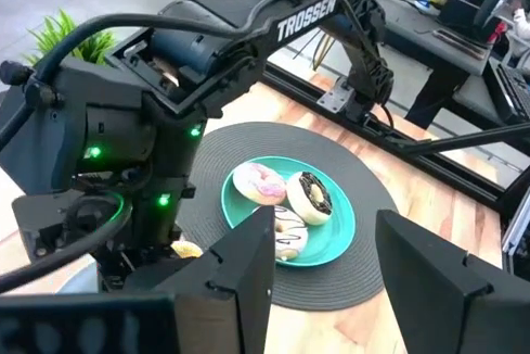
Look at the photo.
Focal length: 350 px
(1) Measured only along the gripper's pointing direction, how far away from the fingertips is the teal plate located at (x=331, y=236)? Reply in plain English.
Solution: Still 34.6 cm.
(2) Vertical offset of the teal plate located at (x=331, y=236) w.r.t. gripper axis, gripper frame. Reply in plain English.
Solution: Shift 21.9 cm down to line up.
